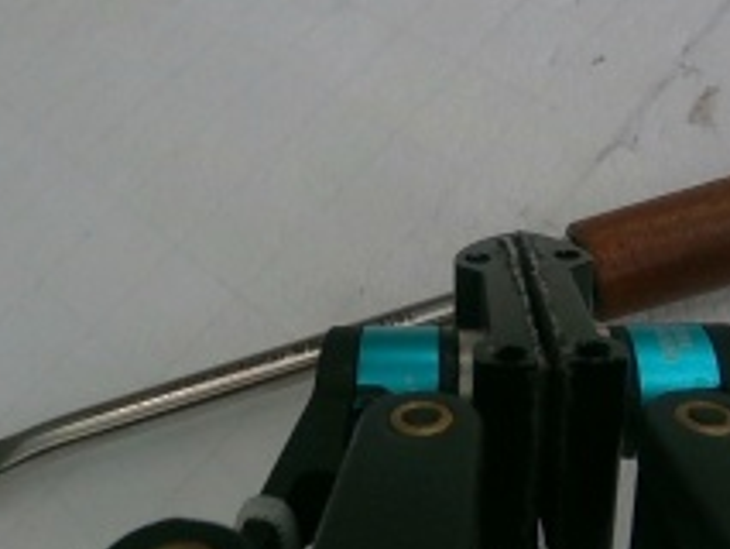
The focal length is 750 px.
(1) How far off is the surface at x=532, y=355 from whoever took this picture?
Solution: 8 centimetres.
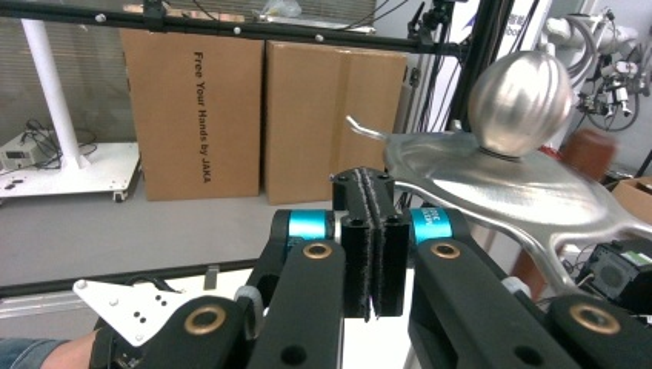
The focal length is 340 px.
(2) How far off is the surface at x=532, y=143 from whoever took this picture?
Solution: 12 centimetres.
